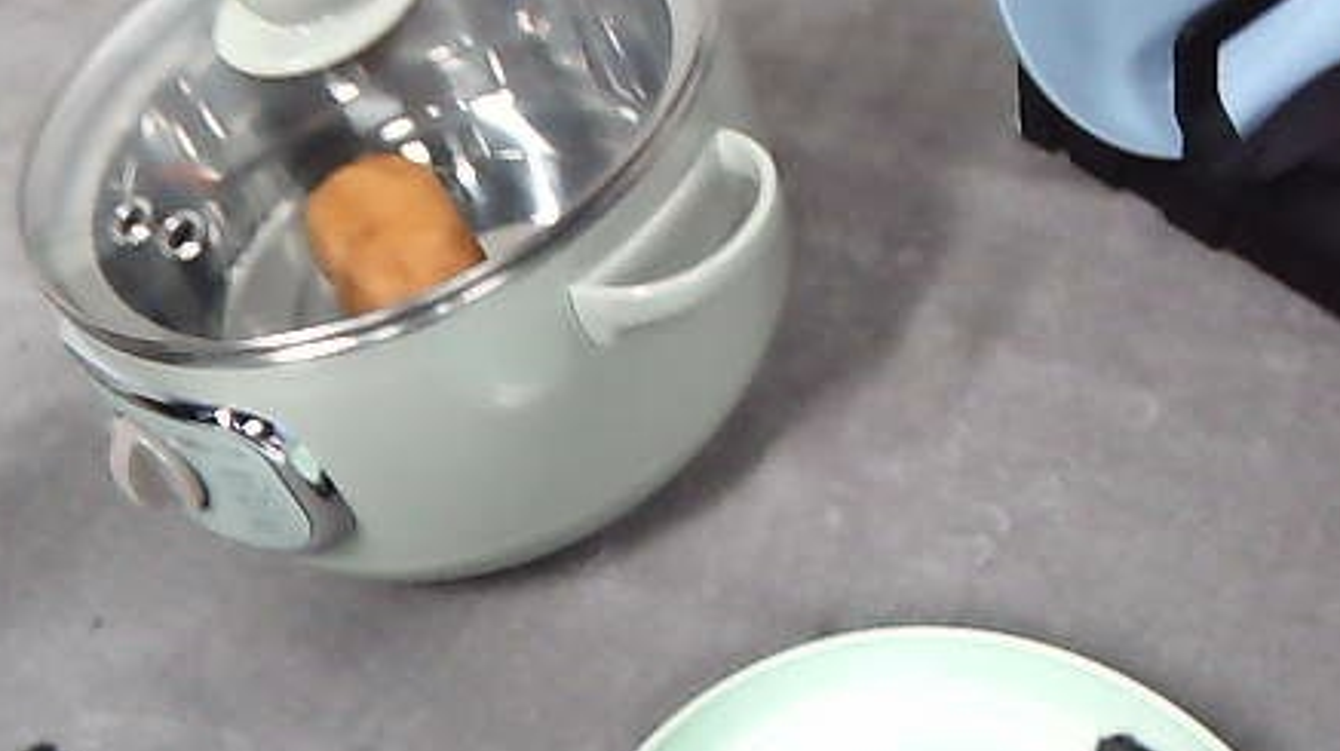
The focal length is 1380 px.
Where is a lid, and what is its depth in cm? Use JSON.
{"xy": [482, 13], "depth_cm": 52.4}
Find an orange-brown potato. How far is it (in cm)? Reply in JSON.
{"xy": [387, 228], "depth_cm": 46.5}
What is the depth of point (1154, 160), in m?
0.489
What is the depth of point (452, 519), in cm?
43.1
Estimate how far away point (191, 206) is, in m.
0.505
